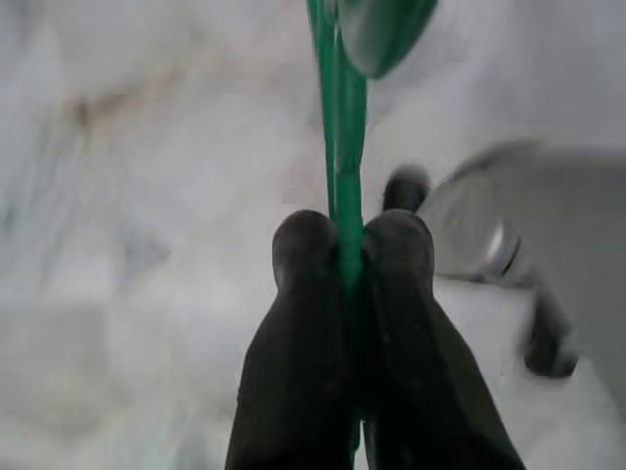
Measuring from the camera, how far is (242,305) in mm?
634

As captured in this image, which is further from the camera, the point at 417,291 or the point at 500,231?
the point at 500,231

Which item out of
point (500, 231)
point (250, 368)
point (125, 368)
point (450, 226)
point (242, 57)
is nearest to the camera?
point (250, 368)

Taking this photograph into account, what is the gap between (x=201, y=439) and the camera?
677 millimetres

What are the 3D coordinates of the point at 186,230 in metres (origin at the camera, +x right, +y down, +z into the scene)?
(-0.199, -0.009, 0.623)

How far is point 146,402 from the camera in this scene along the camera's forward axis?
672mm

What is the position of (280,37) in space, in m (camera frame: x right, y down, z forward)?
(-0.045, -0.284, 0.557)

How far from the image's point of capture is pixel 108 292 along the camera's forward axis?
0.65 metres

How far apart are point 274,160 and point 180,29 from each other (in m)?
0.23

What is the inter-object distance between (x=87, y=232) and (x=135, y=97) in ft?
0.76

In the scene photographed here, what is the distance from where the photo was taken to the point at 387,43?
8.1 cm

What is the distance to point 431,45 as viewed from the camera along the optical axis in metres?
0.55

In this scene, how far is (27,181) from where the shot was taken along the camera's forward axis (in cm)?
62.7

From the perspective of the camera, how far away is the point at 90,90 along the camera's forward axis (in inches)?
22.93

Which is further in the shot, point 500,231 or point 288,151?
point 288,151

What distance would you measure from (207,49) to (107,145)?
209 millimetres

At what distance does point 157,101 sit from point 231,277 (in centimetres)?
28.9

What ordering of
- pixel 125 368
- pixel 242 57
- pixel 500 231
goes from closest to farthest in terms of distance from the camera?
pixel 500 231 → pixel 242 57 → pixel 125 368

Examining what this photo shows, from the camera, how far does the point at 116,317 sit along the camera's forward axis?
2.141ft

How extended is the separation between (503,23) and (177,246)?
579 mm

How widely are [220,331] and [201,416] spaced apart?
0.16 m

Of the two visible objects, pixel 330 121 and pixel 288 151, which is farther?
pixel 288 151

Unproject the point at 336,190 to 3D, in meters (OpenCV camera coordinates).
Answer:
(0.005, -0.010, 0.085)
